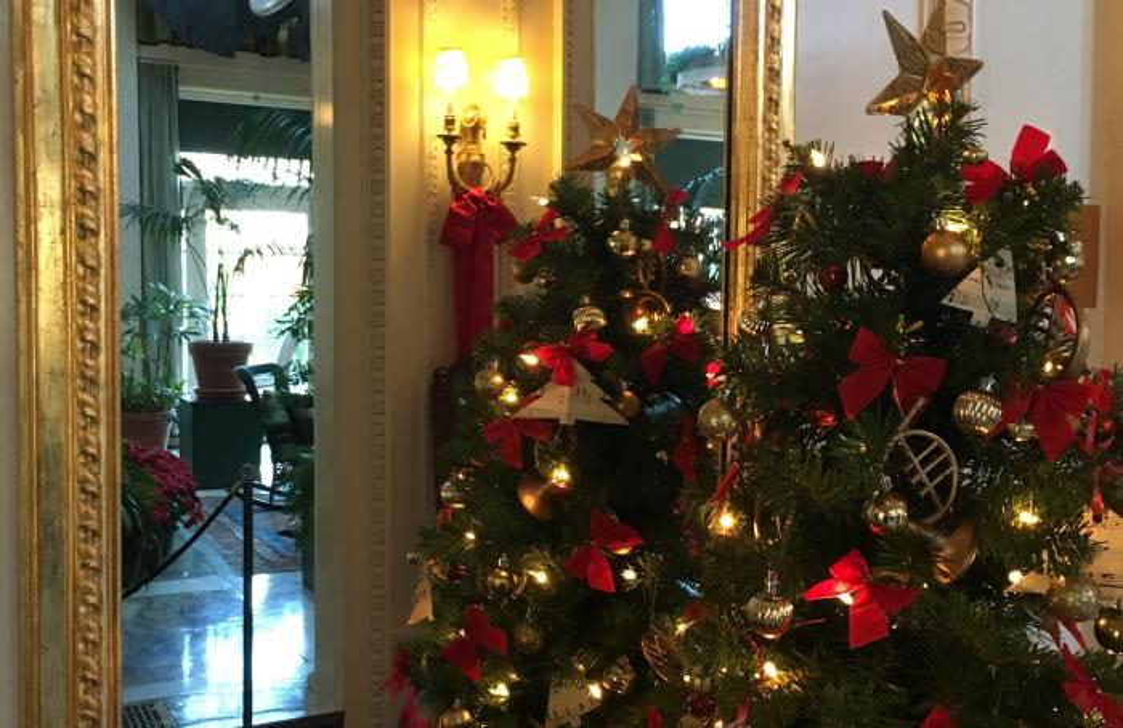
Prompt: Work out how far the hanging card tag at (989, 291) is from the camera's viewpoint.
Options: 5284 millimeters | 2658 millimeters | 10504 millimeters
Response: 2658 millimeters

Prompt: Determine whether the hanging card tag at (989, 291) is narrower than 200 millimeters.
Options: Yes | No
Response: Yes

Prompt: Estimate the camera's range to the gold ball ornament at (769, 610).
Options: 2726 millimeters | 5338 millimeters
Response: 2726 millimeters

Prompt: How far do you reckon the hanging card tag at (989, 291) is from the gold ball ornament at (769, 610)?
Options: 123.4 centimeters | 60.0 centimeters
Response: 60.0 centimeters

